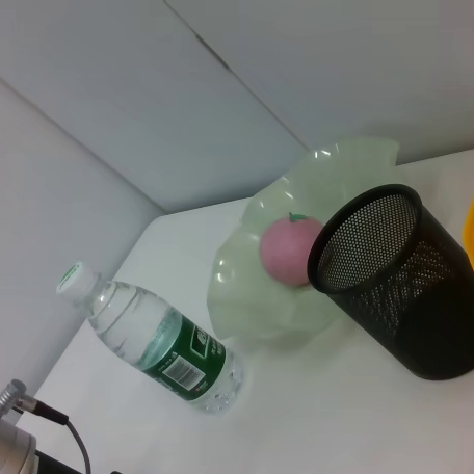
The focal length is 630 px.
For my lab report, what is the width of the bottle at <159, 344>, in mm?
59 mm
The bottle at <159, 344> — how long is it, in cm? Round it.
18 cm
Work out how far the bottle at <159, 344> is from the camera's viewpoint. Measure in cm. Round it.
51 cm
